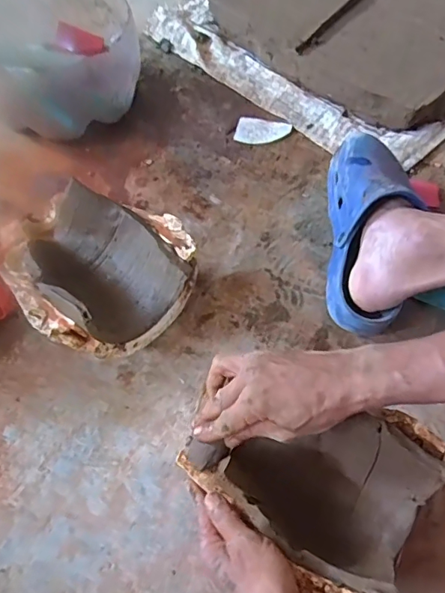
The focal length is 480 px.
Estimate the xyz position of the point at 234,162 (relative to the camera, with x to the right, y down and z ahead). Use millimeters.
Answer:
(19, -196, 722)

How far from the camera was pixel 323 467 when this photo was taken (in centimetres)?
45.9

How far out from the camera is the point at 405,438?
0.415 m

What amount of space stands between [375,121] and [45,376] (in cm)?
59.9

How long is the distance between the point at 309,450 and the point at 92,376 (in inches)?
10.37

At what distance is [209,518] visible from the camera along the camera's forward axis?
408 mm

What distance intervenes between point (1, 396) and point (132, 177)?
1.153ft

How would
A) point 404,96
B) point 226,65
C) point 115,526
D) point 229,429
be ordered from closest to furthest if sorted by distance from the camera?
point 229,429 → point 115,526 → point 404,96 → point 226,65

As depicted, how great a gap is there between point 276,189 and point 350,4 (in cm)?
32.8

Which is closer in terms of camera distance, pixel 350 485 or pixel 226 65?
pixel 350 485

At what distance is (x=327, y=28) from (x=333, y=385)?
2.009 feet

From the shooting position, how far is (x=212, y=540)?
1.273ft

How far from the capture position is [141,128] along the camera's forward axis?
0.754m

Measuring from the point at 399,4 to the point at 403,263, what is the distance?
479 millimetres

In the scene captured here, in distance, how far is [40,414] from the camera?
53.4cm

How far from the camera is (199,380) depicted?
55.5cm

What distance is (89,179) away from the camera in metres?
0.707

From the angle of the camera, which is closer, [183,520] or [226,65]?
[183,520]

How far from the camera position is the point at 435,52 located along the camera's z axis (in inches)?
28.69

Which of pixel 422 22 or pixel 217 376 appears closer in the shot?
pixel 217 376

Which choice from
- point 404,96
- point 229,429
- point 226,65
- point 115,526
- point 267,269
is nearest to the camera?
point 229,429

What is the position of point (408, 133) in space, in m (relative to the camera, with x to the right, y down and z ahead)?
(0.277, -0.240, 0.726)

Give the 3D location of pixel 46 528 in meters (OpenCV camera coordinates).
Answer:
(-0.180, 0.239, 0.471)
